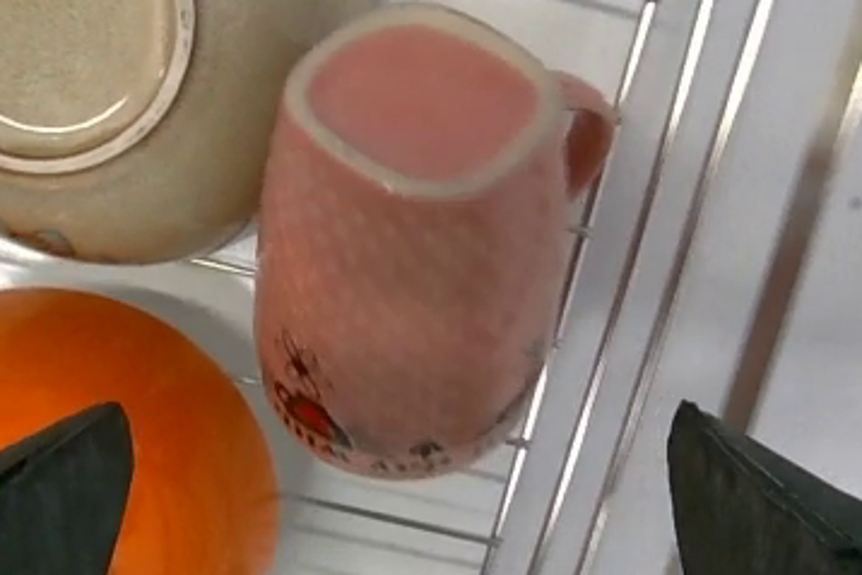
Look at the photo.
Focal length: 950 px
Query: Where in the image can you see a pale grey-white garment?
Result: I don't see the pale grey-white garment anywhere in the frame.
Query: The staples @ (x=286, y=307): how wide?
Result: I can't see the staples here.
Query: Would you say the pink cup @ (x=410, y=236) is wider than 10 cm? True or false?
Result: false
